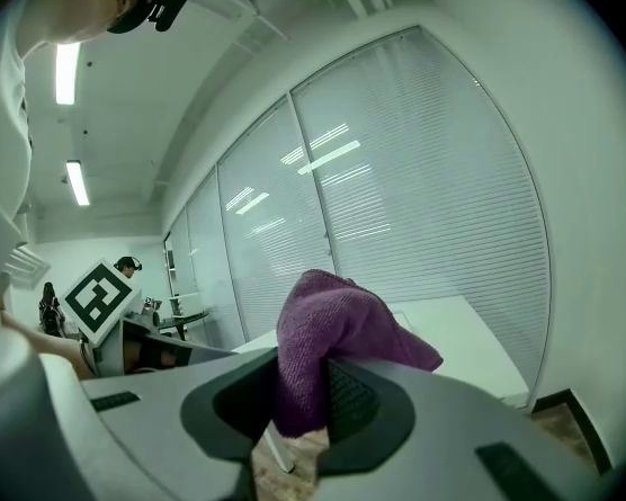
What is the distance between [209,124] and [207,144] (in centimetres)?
33.2

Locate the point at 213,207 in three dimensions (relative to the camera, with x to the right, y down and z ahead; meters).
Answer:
(-1.133, -0.506, 1.738)

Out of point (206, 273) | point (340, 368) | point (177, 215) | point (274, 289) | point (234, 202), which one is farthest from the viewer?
point (177, 215)

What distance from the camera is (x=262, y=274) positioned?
51.61 inches

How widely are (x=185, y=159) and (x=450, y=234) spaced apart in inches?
141.82

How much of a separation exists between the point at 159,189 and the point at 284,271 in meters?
4.201

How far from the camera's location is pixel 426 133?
2.178 ft

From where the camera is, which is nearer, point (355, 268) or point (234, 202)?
point (355, 268)

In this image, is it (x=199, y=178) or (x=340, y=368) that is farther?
(x=199, y=178)

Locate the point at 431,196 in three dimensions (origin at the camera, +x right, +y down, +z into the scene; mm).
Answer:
(542, -249, 686)

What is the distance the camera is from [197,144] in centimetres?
200.6

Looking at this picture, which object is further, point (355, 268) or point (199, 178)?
point (199, 178)

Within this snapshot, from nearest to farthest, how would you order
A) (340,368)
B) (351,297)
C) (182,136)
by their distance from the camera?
(340,368), (351,297), (182,136)

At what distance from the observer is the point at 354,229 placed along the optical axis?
0.910m

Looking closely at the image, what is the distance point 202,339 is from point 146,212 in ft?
11.545

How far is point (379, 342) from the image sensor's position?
0.326ft

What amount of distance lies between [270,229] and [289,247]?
232 mm

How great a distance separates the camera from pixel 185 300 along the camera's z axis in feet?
5.441

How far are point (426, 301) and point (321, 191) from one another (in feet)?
2.659

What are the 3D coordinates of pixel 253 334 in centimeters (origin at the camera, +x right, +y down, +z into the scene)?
(-55.3, 80.1, 143.9)

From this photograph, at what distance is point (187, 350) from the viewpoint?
11.1cm

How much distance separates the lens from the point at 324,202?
99.6 cm

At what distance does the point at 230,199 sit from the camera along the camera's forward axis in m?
1.547
